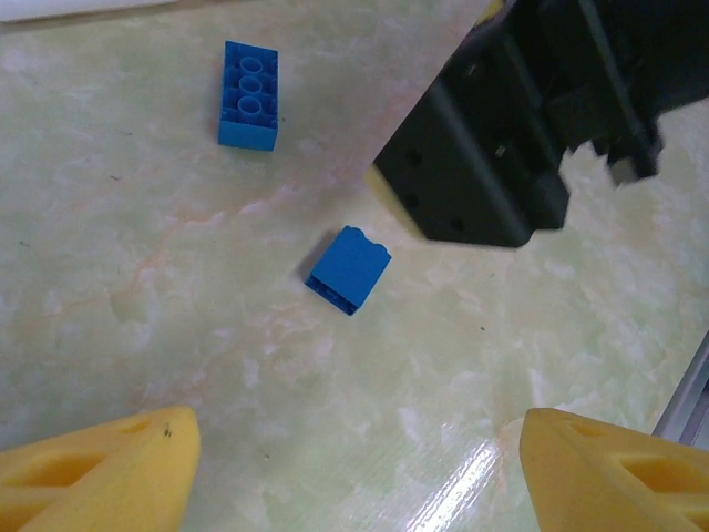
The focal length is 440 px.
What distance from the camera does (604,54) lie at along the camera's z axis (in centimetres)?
10.6

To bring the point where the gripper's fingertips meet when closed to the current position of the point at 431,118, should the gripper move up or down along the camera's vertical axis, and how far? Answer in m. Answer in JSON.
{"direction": "up", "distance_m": 0.072}

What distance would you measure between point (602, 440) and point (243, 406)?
16.4 centimetres

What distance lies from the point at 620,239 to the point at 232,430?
0.32m

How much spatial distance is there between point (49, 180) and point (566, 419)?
24.6 centimetres

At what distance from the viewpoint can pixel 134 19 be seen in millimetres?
274

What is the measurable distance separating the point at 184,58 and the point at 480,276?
0.768ft

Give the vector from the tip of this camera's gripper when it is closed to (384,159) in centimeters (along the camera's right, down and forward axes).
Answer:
(0.9, -6.5, 4.7)

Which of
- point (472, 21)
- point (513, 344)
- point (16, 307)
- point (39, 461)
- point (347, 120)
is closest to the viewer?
point (39, 461)

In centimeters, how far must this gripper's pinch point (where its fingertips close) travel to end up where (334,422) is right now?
12.7

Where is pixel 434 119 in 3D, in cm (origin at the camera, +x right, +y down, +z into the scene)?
(2.3, -4.2, 12.4)

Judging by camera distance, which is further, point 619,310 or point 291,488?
point 619,310

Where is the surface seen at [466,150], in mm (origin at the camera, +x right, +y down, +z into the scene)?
(33, -33, 126)

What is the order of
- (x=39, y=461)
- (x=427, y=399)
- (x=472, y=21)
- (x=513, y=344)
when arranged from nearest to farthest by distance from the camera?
(x=39, y=461) → (x=427, y=399) → (x=513, y=344) → (x=472, y=21)

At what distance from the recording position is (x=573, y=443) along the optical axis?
0.239ft

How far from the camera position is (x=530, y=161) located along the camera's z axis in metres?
0.13

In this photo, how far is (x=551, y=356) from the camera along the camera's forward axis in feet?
0.89

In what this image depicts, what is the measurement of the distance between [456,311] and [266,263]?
0.381 ft

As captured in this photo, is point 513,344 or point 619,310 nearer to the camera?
point 513,344

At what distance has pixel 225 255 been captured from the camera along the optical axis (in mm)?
230

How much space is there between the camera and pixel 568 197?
143 millimetres

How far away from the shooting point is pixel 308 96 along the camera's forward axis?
295 mm

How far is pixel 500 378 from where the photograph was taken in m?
0.25

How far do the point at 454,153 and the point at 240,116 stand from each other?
16.0 cm

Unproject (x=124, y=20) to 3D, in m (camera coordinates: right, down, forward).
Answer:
(-0.145, -0.154, 0.271)

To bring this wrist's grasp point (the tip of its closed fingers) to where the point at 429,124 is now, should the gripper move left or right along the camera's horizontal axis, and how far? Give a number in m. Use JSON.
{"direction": "right", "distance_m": 0.020}

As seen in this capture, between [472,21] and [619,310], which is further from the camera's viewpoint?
[472,21]
